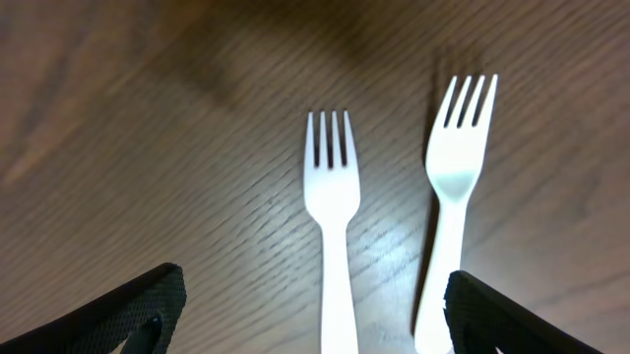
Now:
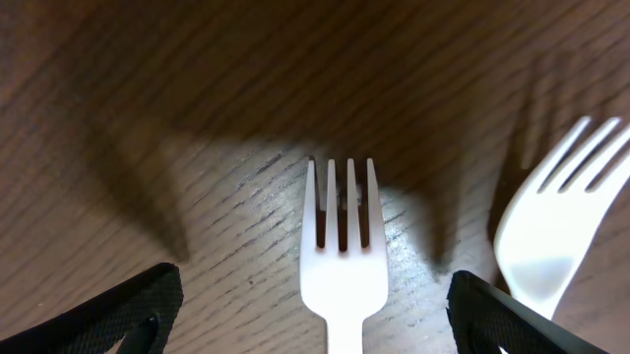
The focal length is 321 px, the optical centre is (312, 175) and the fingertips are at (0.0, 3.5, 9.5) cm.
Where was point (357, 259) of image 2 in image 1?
[339, 171]
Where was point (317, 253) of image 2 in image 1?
[315, 169]
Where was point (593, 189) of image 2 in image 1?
[475, 124]
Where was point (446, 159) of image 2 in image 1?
[390, 110]
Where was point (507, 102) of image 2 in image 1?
[422, 75]
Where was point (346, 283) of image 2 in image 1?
[333, 190]
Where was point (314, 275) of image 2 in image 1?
[313, 188]
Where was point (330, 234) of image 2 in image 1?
[322, 157]
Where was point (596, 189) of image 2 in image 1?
[477, 124]
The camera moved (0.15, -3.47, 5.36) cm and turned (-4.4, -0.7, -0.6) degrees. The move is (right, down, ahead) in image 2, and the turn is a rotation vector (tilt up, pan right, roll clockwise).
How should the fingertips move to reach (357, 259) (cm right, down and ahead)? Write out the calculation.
Match in image 1: (339, 171)
Lens distortion: small
With the camera's turn undone = (339, 171) rotated by (4.4, 0.7, 0.6) degrees = (343, 147)
Disparity in y = 147 - 259 = -112 px
Pixels from centre = 147 - 175 = -28 px
Depth = (focal length · move down - pixels from centre · move ahead) / disparity = (321 · (-3.47) - (-28) · 5.36) / (-112) = (-1113.87 - (-150.08)) / (-112) = -963.79 / (-112) = 8.6 cm
Right of the camera = (x - centre x) · depth / focal length = (357 - 312) · 8.6 / 321 = 1.2 cm
Down from the camera = (y - centre y) · depth / focal length = (259 - 175) · 8.6 / 321 = 2.3 cm
From the fingertips = (right, down, depth) - fingertips = (1.2, 2.3, 8.6) - (0.0, 3.5, 9.5) = (1.2, -1.2, -0.9) cm
Would closing now pinch that exact spot? maybe
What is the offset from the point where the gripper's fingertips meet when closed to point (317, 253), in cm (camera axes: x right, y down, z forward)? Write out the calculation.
Match in image 1: (315, 169)
Lens distortion: small
With the camera's turn undone = (315, 169) rotated by (4.4, 0.7, 0.6) degrees = (319, 144)
Disparity in y = 144 - 253 = -109 px
Pixels from centre = 144 - 175 = -31 px
Depth = (focal length · move down - pixels from centre · move ahead) / disparity = (321 · (-3.47) - (-31) · 5.36) / (-109) = (-1113.87 - (-166.16)) / (-109) = -947.71 / (-109) = 8.7 cm
Right of the camera = (x - centre x) · depth / focal length = (317 - 312) · 8.7 / 321 = 0.1 cm
Down from the camera = (y - centre y) · depth / focal length = (253 - 175) · 8.7 / 321 = 2.1 cm
From the fingertips = (right, down, depth) - fingertips = (0.1, 2.1, 8.7) - (0.0, 3.5, 9.5) = (0.1, -1.4, -0.8) cm
Would closing now pinch that exact spot? maybe
